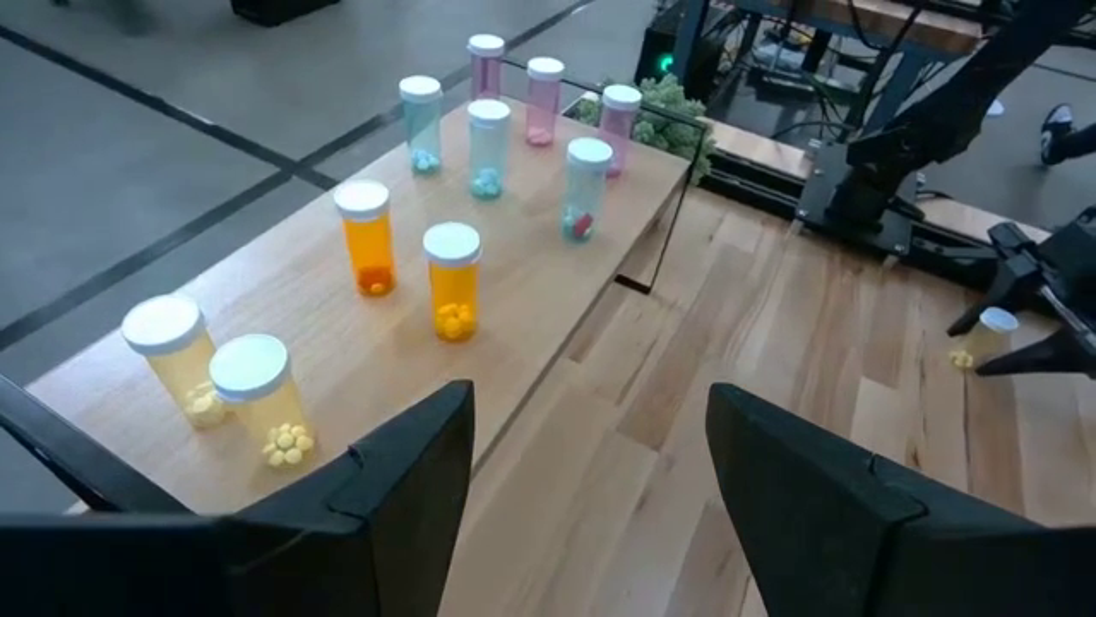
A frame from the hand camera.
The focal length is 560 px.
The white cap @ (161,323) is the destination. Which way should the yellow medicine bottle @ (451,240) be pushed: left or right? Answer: left
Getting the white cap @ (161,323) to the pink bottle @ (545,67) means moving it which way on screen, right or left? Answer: right
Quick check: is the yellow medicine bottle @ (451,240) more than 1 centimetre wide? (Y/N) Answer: Y
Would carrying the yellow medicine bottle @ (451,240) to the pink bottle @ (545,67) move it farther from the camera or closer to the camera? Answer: farther
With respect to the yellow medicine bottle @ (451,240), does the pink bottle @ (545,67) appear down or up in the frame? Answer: up
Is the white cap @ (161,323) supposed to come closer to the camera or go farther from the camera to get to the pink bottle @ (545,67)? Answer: farther
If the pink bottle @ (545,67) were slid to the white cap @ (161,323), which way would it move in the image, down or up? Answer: down
